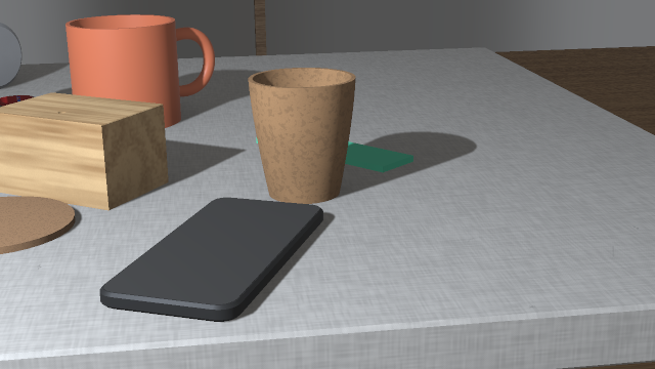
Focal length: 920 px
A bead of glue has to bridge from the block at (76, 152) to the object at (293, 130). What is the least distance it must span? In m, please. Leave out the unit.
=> 0.062
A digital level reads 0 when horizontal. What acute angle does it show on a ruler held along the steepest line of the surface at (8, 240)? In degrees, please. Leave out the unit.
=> 1
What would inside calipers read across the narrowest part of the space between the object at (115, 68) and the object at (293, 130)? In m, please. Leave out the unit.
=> 0.172
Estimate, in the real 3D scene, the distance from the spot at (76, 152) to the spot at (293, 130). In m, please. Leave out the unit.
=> 0.131
